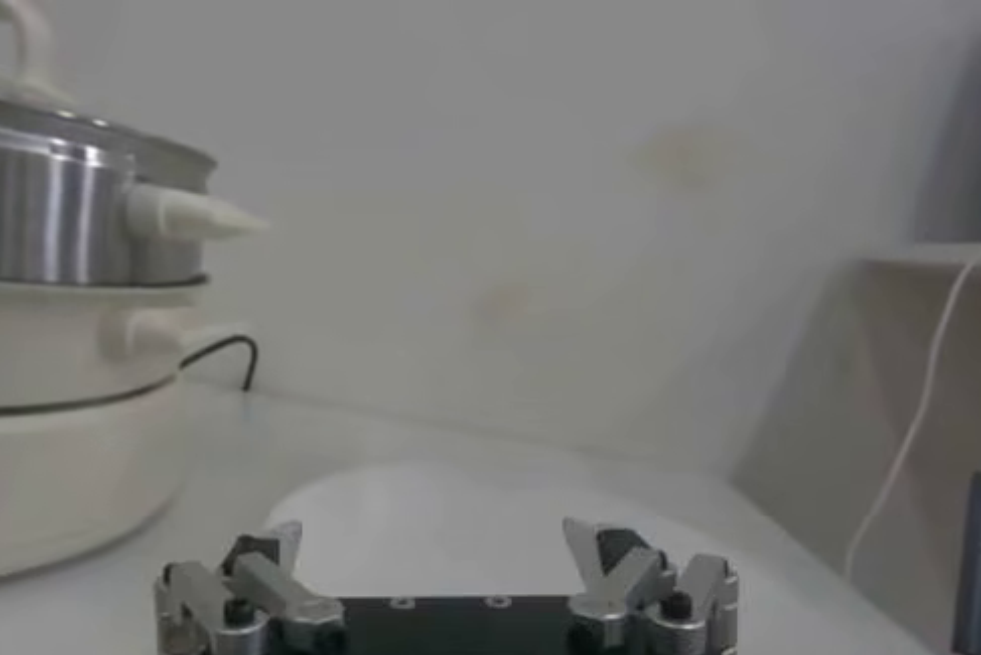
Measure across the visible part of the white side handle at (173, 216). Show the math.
Actual size: about 6.8 cm
Edges: (127, 208), (256, 231)
Apparent size = sqrt((256 - 127)^2 + (231 - 208)^2) = 131 px
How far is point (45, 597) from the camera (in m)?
0.322
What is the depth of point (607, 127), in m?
0.663
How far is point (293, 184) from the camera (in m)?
0.696
